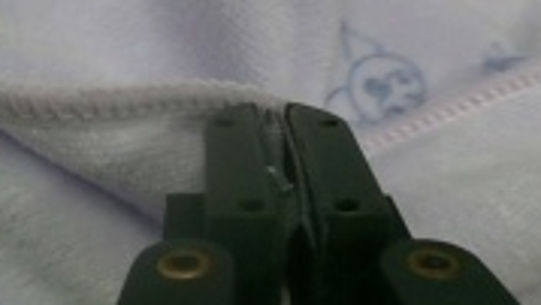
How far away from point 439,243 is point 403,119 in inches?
3.61

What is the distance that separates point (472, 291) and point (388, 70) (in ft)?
0.37

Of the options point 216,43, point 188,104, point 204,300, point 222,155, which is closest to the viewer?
point 204,300

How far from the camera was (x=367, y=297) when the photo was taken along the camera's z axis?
80 millimetres

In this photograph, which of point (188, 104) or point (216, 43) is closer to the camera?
point (188, 104)

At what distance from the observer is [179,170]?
0.392 ft

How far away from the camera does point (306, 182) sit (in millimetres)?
89

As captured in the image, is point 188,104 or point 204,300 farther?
point 188,104

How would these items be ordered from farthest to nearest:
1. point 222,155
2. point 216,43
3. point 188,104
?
point 216,43 → point 188,104 → point 222,155

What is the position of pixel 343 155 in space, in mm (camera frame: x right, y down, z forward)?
(10, 0, 93)

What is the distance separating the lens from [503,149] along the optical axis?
169 millimetres

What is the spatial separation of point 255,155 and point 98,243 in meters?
0.04

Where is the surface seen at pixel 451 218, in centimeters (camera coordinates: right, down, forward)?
(3.7, 1.4, 14.2)

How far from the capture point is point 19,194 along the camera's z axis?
119 mm

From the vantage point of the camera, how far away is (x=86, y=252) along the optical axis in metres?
0.12

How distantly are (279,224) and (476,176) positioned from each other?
0.284ft

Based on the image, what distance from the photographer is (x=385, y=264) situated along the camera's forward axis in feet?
0.24

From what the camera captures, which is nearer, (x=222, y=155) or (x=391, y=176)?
(x=222, y=155)

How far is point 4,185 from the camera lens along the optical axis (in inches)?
4.68

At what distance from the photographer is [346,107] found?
16.5 cm

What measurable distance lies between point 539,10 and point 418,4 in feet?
0.15

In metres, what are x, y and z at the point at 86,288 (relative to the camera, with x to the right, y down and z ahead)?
(-0.033, 0.024, 0.117)
